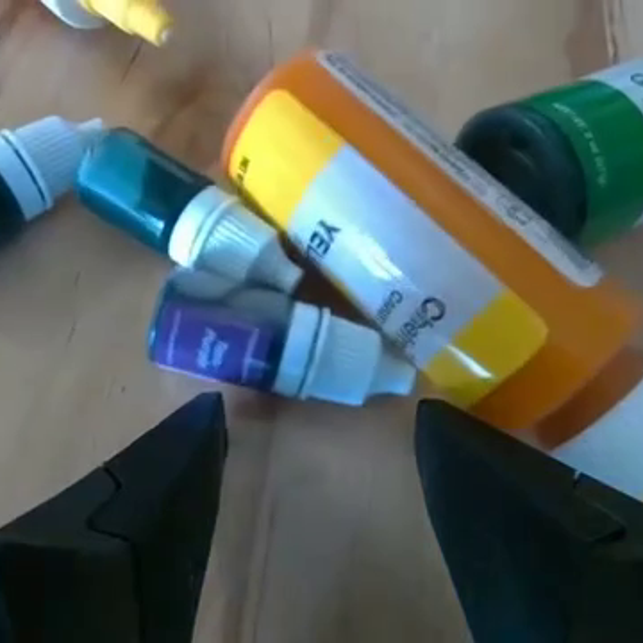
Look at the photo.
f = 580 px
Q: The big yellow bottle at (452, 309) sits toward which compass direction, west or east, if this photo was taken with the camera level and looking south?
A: west
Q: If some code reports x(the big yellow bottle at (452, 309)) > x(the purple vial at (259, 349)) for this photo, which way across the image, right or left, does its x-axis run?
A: right
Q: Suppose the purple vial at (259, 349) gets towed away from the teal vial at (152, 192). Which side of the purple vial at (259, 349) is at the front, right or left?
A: right
